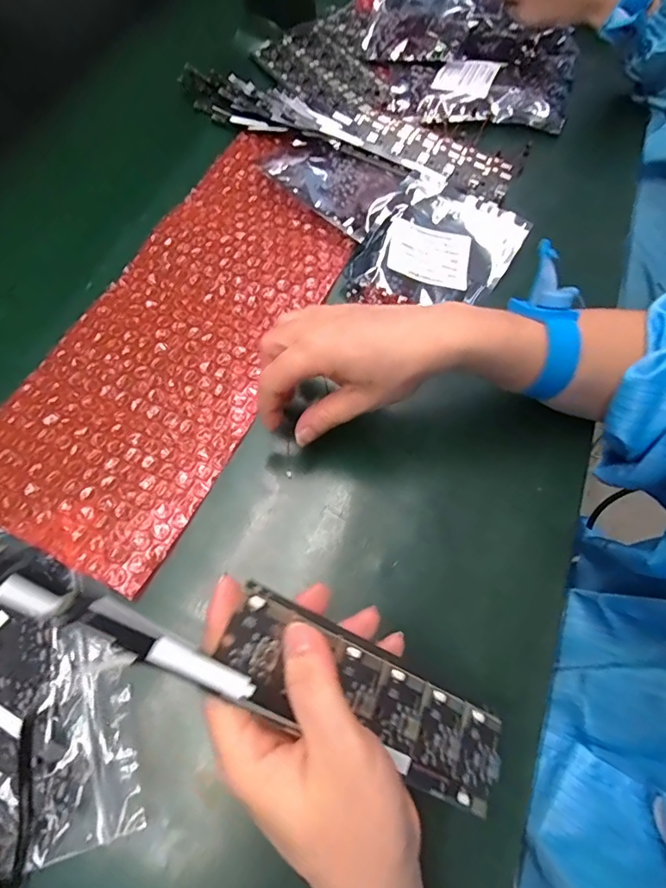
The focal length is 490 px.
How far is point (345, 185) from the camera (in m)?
0.37
